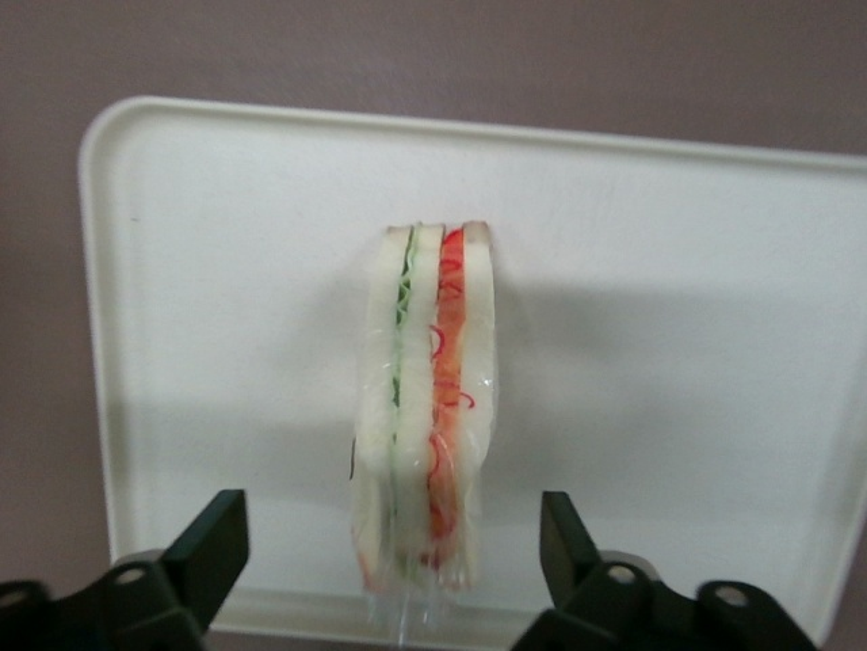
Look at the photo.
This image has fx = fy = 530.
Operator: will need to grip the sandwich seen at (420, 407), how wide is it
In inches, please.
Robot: about 1.8 in
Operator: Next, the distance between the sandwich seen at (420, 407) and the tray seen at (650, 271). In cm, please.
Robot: about 13.4 cm
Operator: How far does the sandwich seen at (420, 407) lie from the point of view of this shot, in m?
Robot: about 0.175 m
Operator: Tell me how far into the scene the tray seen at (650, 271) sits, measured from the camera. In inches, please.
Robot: about 9.5 in
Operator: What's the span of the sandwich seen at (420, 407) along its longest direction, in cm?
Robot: about 14.3 cm
